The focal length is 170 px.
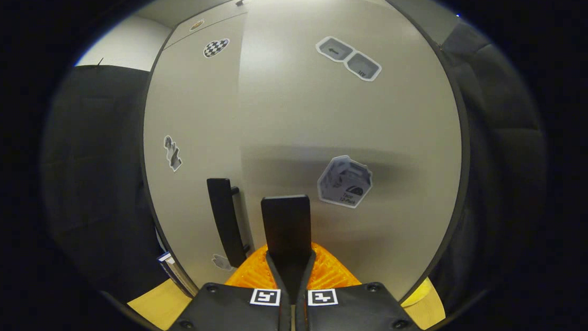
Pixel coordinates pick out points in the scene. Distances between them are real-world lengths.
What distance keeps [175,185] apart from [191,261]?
0.612 feet

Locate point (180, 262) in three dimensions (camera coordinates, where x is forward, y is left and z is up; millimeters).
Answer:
(254, 255, -243)

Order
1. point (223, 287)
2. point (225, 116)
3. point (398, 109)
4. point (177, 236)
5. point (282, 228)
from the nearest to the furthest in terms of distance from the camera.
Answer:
point (223, 287) < point (282, 228) < point (398, 109) < point (225, 116) < point (177, 236)

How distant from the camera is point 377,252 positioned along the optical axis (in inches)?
6.11

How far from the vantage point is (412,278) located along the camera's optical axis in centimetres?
15.6

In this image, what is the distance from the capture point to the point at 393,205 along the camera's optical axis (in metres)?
0.144

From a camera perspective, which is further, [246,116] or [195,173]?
[195,173]

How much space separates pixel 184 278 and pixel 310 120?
22.42 inches

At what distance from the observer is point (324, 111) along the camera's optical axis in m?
0.139

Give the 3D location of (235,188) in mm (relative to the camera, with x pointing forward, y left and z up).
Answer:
(189, 68, -30)

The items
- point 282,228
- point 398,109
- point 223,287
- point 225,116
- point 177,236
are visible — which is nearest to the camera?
point 223,287

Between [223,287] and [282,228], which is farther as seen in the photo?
[282,228]

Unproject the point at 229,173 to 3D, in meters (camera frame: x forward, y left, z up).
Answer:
(0.193, 0.078, -0.011)

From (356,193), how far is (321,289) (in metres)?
0.104

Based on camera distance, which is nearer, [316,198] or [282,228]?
[282,228]

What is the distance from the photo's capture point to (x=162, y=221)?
0.766 feet

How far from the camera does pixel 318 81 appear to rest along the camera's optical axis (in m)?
0.135

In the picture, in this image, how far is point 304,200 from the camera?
0.355 ft

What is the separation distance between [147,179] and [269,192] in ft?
0.843

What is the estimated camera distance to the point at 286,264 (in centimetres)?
9.9

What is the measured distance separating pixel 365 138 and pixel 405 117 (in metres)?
0.050

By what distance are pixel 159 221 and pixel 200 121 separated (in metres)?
0.236

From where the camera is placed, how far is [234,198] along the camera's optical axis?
0.641 ft
